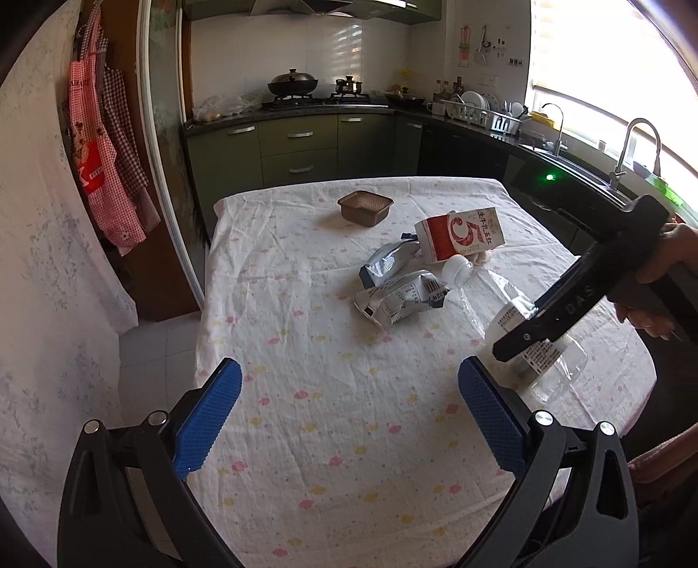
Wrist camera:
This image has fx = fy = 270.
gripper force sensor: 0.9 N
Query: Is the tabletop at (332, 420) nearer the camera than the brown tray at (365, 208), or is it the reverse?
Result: The tabletop
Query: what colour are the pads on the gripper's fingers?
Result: blue
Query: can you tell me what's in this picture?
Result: a kitchen with a cloth-covered table holding a clear plastic bottle, silver wrappers, a red and white carton and a small brown tray, with a gripper in front and a hand holding a black device on the right.
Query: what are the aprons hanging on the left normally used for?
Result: they keep your clothes clean while you cook.
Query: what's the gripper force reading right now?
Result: 0.9 N
